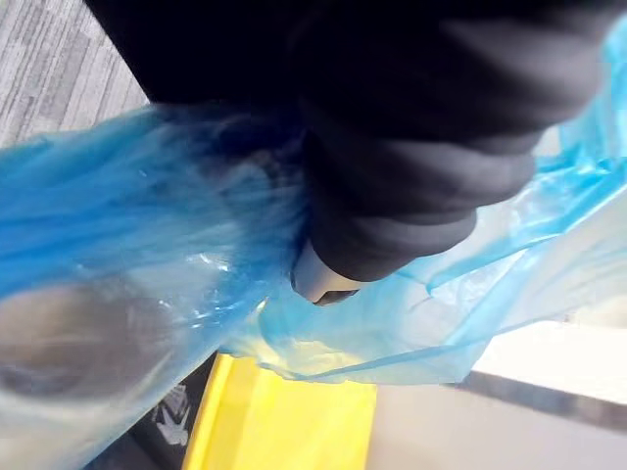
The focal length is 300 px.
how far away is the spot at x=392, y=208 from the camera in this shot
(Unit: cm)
6.1 centimeters
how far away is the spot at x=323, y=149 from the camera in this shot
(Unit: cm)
6.4 centimeters
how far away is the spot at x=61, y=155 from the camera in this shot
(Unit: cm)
8.6 centimeters
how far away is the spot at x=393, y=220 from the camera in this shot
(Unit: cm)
6.4 centimeters
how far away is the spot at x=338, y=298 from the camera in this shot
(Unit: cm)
9.4 centimeters
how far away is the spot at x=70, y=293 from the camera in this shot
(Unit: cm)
9.3 centimeters
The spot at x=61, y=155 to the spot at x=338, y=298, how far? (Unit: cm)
9.3 centimeters
